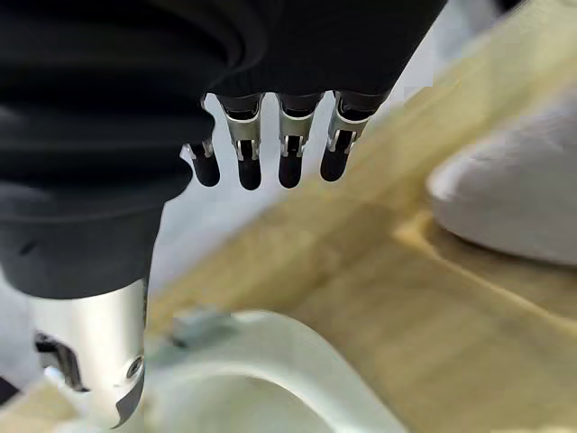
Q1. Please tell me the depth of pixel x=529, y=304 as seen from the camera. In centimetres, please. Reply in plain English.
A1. The estimated depth of pixel x=529, y=304 from the camera is 15.7 cm.

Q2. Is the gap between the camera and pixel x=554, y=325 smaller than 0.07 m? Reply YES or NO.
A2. NO

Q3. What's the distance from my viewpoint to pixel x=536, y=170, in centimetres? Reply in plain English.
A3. Relative to the camera, pixel x=536, y=170 sits at a depth of 14.3 cm.

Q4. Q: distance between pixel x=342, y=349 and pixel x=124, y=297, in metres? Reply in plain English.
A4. Taking depth into account, pixel x=342, y=349 and pixel x=124, y=297 are 0.156 m apart.

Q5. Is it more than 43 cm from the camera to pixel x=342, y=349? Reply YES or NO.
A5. NO

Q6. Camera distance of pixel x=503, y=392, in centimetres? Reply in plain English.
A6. The depth of pixel x=503, y=392 is 13.7 cm.

